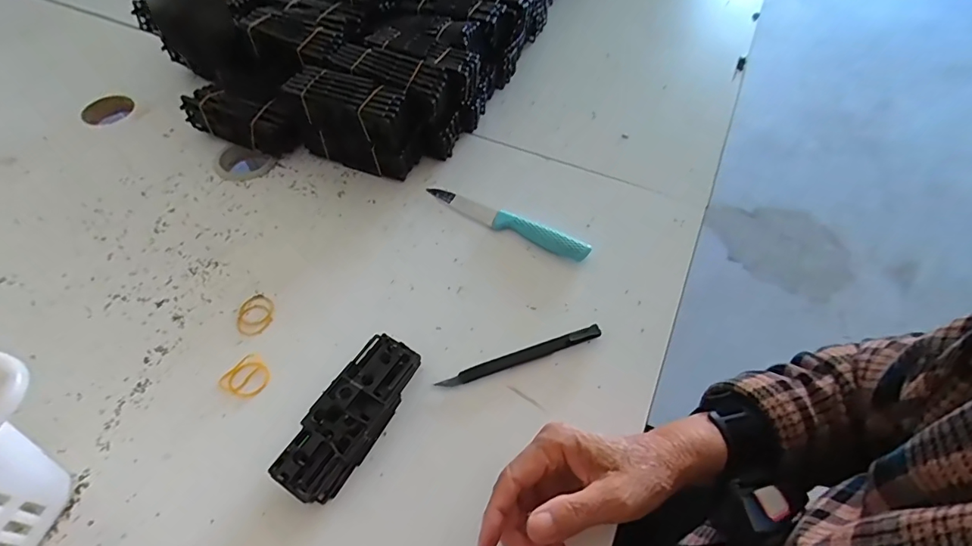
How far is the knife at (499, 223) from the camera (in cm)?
49.4
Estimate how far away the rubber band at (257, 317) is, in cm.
43.2
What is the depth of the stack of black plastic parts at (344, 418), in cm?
36.6
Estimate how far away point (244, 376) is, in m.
0.393
